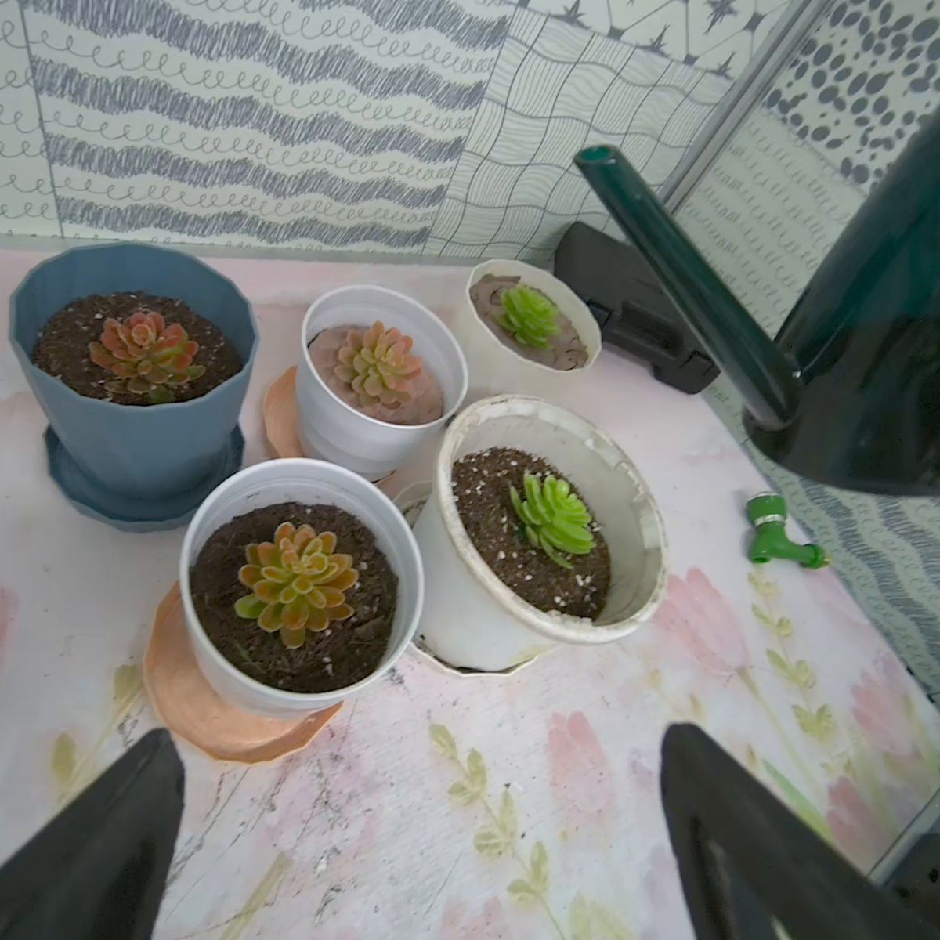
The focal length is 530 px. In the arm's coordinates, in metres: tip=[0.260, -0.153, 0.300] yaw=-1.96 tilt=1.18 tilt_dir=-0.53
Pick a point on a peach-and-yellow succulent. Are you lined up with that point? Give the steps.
Peach-and-yellow succulent: at (293, 576)
Spot straight below the gripper: (269, 869)
Gap right in the image ~ -0.018 m (measured parallel to the ground, though from here the point appears right of the landing spot)
Gap up in the image ~ 0.113 m
Image right, in the arm's axes = (cos(yaw), sin(yaw)) = (cos(-1.96), sin(-1.96)) = (-0.379, -0.925)
Image up, in the arm's axes = (-sin(yaw), cos(yaw)) = (0.925, -0.379)
Move = gap right * image right + gap up * image up = -0.018 * (-0.379, -0.925) + 0.113 * (0.925, -0.379) = (0.111, -0.026) m
Goal = tip + move = (0.260, -0.153) + (0.111, -0.026) = (0.371, -0.179) m
Length of the move = sqrt(0.111**2 + (-0.026)**2) = 0.114 m
Lined up (within 0.02 m)? 0.114 >= 0.02, so no
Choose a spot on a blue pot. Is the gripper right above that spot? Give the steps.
Blue pot: at (146, 452)
Spot straight below the gripper: (269, 869)
Gap right in the image ~ -0.115 m
Gap up in the image ~ 0.187 m
Image right, in the arm's axes = (cos(yaw), sin(yaw)) = (cos(-1.96), sin(-1.96)) = (-0.379, -0.925)
Image up, in the arm's axes = (-sin(yaw), cos(yaw)) = (0.925, -0.379)
Move = gap right * image right + gap up * image up = -0.115 * (-0.379, -0.925) + 0.187 * (0.925, -0.379) = (0.217, 0.036) m
Goal = tip + move = (0.260, -0.153) + (0.217, 0.036) = (0.477, -0.117) m
Length of the move = sqrt(0.217**2 + 0.036**2) = 0.220 m
Lined up (within 0.02 m)? 0.220 >= 0.02, so no
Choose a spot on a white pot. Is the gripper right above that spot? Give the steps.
White pot: at (486, 631)
Spot straight below the gripper: (269, 869)
Gap right in the image ~ 0.107 m
Gap up in the image ~ 0.112 m
Image right, in the arm's axes = (cos(yaw), sin(yaw)) = (cos(-1.96), sin(-1.96)) = (-0.379, -0.925)
Image up, in the arm's axes = (-sin(yaw), cos(yaw)) = (0.925, -0.379)
Move = gap right * image right + gap up * image up = 0.107 * (-0.379, -0.925) + 0.112 * (0.925, -0.379) = (0.063, -0.141) m
Goal = tip + move = (0.260, -0.153) + (0.063, -0.141) = (0.323, -0.294) m
Length of the move = sqrt(0.063**2 + (-0.141)**2) = 0.154 m
Lined up (within 0.02 m)? 0.154 >= 0.02, so no
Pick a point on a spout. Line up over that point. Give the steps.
Spout: at (757, 366)
Spot straight below the gripper: (269, 869)
Gap right in the image ~ 0.154 m
Gap up in the image ~ 0.151 m
Image right, in the arm's axes = (cos(yaw), sin(yaw)) = (cos(-1.96), sin(-1.96)) = (-0.379, -0.925)
Image up, in the arm's axes = (-sin(yaw), cos(yaw)) = (0.925, -0.379)
Move = gap right * image right + gap up * image up = 0.154 * (-0.379, -0.925) + 0.151 * (0.925, -0.379) = (0.081, -0.200) m
Goal = tip + move = (0.260, -0.153) + (0.081, -0.200) = (0.341, -0.353) m
Length of the move = sqrt(0.081**2 + (-0.200)**2) = 0.216 m
Already lined up (within 0.02 m)? 0.216 >= 0.02, so no
